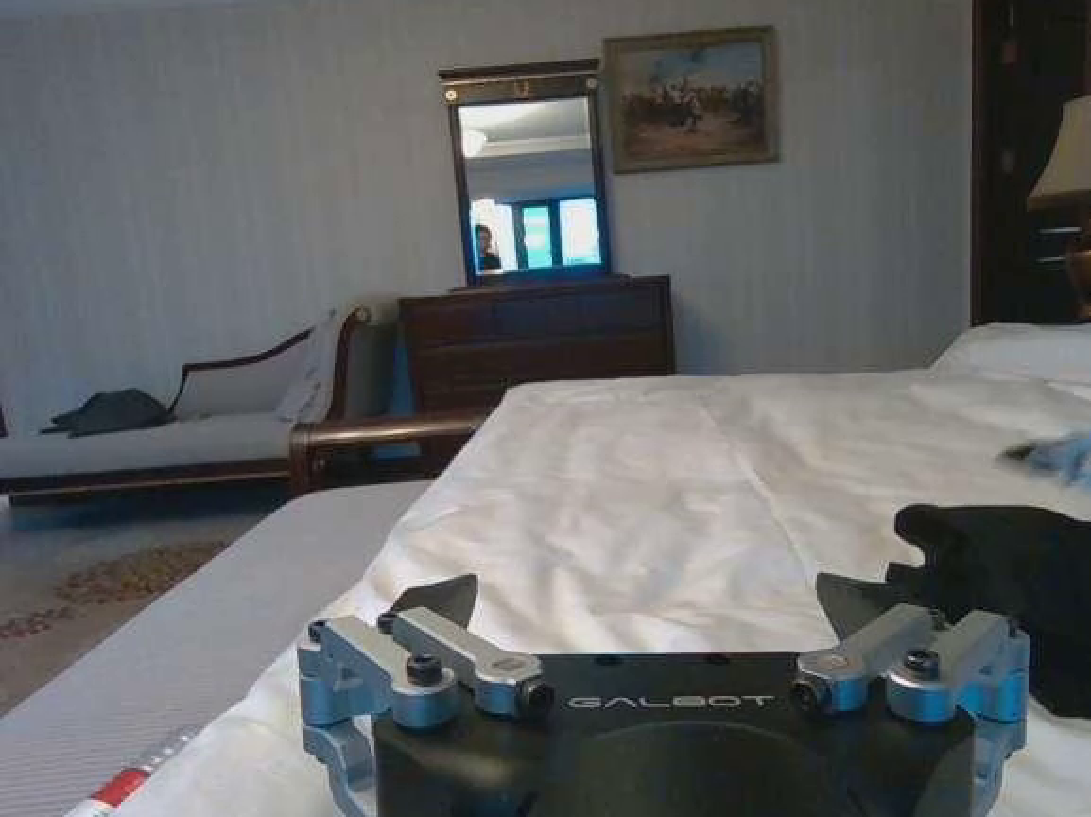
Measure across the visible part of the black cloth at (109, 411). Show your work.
Real size ≈ 48.8 cm
Edge pixels: (52, 419), (162, 405)
Apparent size = √((162 − 52)² + (419 − 405)²) = 111 px
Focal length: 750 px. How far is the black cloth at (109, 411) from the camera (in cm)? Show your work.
Distance = focal length × real size / apparent size = 750 × 48.8 / 111 = 329.7 cm
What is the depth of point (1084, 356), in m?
1.341
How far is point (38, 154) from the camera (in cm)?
347.1
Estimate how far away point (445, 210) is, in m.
3.584
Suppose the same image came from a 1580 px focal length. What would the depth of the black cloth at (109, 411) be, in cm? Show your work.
Distance = focal length × real size / apparent size = 1580 × 48.8 / 111 = 694.6 cm
